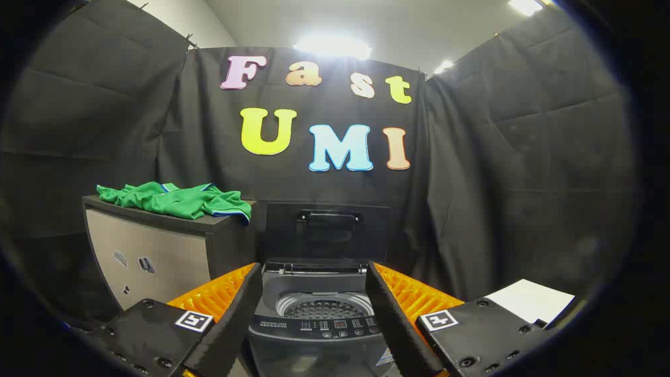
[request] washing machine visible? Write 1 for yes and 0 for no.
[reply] 1
